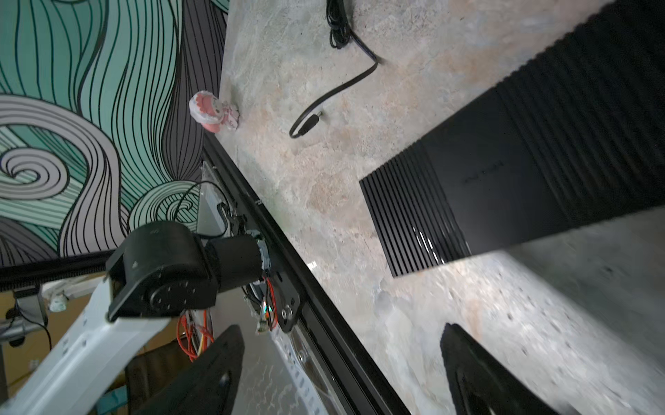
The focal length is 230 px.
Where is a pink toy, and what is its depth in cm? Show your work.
Pixel: (214, 111)
Opposite edges: (205, 129), (220, 101)
Size in pixels = √((220 − 205)² + (129 − 101)²) = 32 px
Actual size ≈ 4.4 cm
Depth = focal length × actual size ÷ size in pixels = 230 × 4.4 ÷ 32 = 31.6 cm
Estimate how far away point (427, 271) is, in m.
0.16
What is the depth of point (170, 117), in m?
0.44
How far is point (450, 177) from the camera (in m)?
0.12
